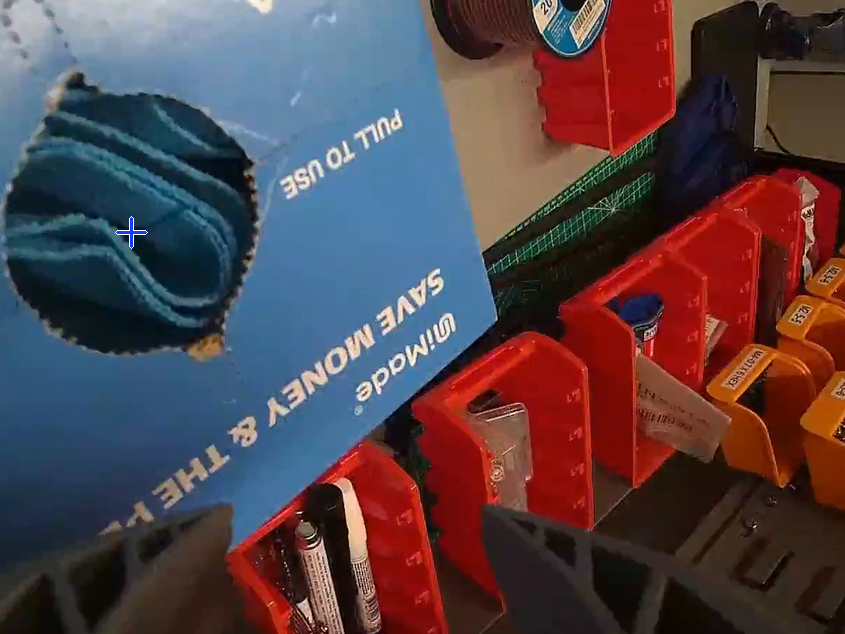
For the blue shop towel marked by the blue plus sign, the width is 0.053 m.
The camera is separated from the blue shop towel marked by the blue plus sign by 0.140 m.
